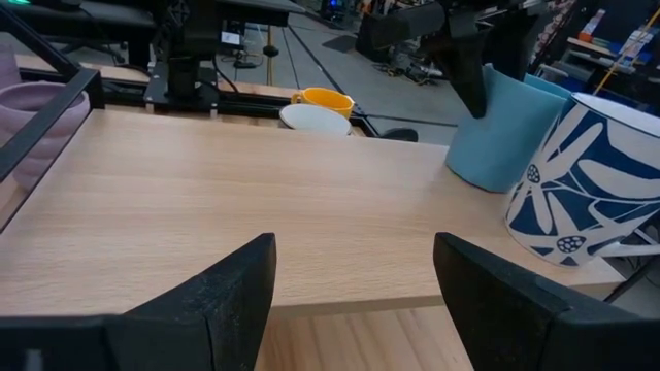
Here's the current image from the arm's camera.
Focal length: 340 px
<question>Order pixel (303, 237) and pixel (474, 190) by distance to the camera: which is closest? Use a full sentence.</question>
<answer>Of pixel (303, 237) and pixel (474, 190), the lower depth value goes to pixel (303, 237).</answer>
<question>From the camera, how far is pixel (653, 27) (centimetres)? Use a full sentence.</question>
<answer>The estimated depth of pixel (653, 27) from the camera is 199.0 cm.</answer>
<question>Compute the depth of pixel (481, 334) in camera coordinates. I need it in centimetres. Use a full sentence.</question>
<answer>Pixel (481, 334) sits 8.0 cm from the camera.</answer>
<question>quick q: pixel (306, 128) under 78 cm from the cam?</question>
<answer>Yep</answer>
<question>What's the camera's distance to pixel (136, 141) (centimetres)? Use a full sentence.</question>
<answer>In camera coordinates, pixel (136, 141) has a depth of 25.4 cm.</answer>
<question>For this image, determine the depth of pixel (566, 56). I need it in centimetres. Use a full sentence.</question>
<answer>Pixel (566, 56) lies at roughly 322.7 cm from the camera.</answer>
